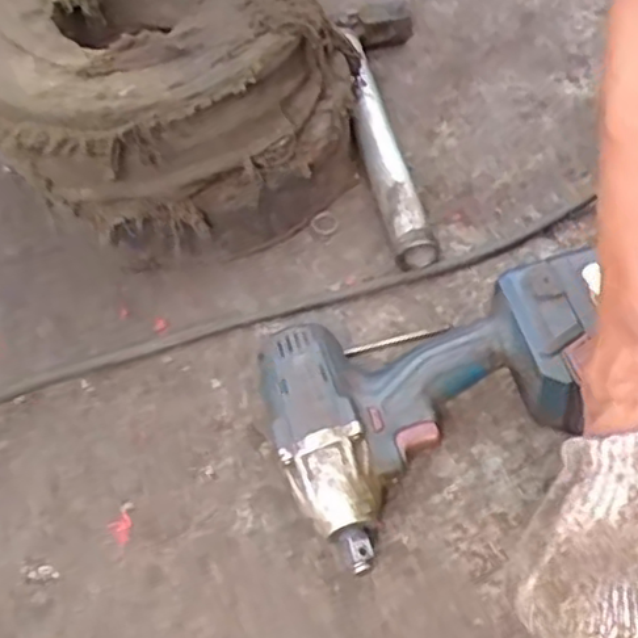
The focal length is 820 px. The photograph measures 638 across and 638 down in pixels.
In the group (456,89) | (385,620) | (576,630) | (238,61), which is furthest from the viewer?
(456,89)

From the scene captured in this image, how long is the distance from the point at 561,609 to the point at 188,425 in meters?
0.316

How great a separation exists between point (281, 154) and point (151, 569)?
0.936 ft

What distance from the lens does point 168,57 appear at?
552 mm

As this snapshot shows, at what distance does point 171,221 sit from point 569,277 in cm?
26.9

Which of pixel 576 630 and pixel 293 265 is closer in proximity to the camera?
pixel 576 630

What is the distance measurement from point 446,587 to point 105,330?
0.975ft

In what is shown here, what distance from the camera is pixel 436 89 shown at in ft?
2.396

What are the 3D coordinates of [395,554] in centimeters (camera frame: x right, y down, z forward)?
(4.6, 14.0, 49.5)

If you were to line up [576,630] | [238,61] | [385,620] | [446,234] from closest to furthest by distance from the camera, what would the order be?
1. [576,630]
2. [385,620]
3. [238,61]
4. [446,234]

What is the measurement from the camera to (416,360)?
1.682 ft

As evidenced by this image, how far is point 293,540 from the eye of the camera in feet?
1.653

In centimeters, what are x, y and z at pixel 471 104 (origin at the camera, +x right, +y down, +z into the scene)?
(13.6, -19.1, 71.6)

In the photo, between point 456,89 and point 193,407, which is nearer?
point 193,407

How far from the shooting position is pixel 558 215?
62.3cm

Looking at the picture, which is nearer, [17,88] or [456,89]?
[17,88]

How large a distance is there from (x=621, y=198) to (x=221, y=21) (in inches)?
13.06

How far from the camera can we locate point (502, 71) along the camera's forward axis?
73.7cm

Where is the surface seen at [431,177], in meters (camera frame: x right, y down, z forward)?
(0.093, -0.117, 0.669)

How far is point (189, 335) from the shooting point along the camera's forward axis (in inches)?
23.21

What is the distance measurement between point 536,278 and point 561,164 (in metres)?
0.209

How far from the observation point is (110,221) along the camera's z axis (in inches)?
22.71

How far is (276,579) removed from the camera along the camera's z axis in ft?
1.611
